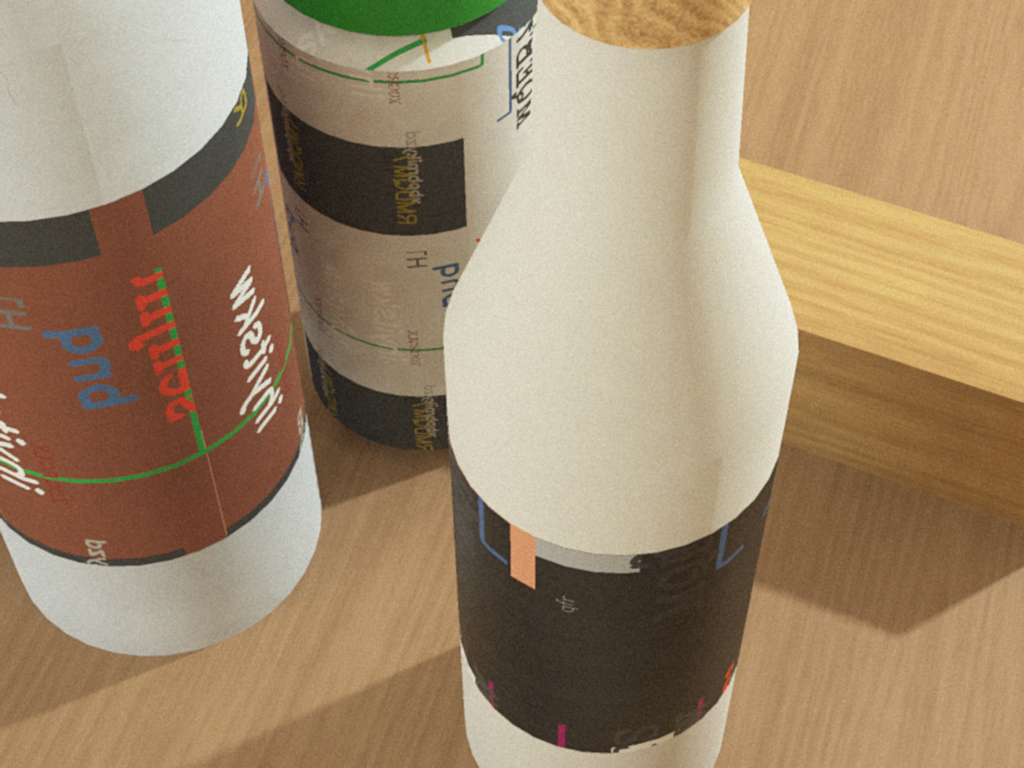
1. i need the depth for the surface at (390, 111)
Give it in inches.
Close to 13.9 inches.
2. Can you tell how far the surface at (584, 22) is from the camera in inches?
9.0 inches from the camera.
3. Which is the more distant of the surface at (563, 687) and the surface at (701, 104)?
The surface at (563, 687) is the more distant one.
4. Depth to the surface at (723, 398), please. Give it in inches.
Looks like 10.9 inches.
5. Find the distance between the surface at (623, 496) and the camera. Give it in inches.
I'd say 11.2 inches.
